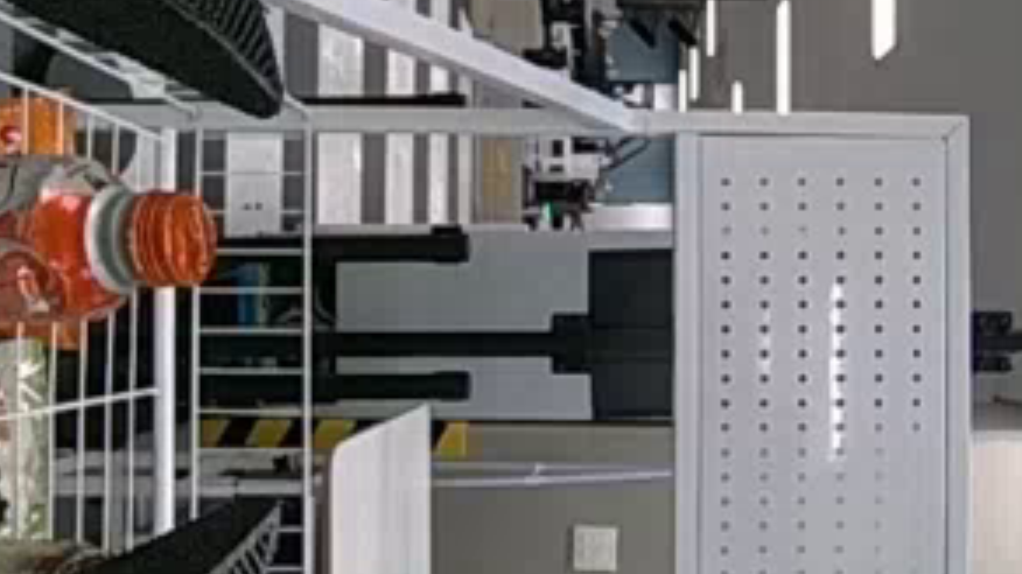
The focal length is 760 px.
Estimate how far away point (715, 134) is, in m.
0.49
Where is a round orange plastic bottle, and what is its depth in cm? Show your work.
Location: (64, 243)
Opposite edges: (82, 159), (82, 320)
Size in pixels = 320 - 159 = 161 px
Physical size ~ 6.2 cm
Depth = focal length * physical size / size in pixels = 760 * 6.2 / 161 = 29.3 cm
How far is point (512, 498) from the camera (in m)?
2.12
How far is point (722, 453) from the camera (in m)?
0.49
